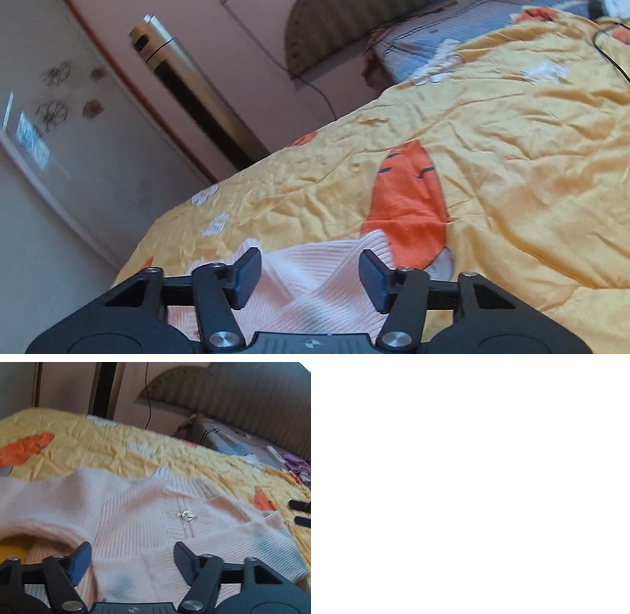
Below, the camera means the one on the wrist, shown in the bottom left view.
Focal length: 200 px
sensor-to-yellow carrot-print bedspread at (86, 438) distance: 48.0 centimeters.
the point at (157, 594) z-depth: 20.4 centimeters.
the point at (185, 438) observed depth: 129.9 centimeters.
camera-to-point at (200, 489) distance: 41.5 centimeters.
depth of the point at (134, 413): 132.5 centimeters.
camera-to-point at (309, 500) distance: 64.4 centimeters.
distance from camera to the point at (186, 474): 46.8 centimeters.
